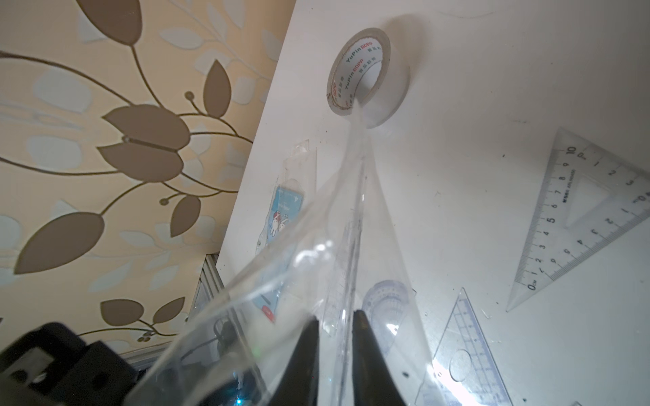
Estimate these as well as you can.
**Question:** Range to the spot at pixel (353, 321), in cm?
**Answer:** It's 9.0 cm away.

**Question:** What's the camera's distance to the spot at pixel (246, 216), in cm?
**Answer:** That's 51.8 cm.

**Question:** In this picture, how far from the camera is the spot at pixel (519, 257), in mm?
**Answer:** 180 mm or so.

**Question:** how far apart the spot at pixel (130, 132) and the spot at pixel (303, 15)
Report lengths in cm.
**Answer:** Straight line: 41.0 cm.

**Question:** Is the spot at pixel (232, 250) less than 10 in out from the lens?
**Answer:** No

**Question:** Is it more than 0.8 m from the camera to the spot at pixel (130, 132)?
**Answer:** No

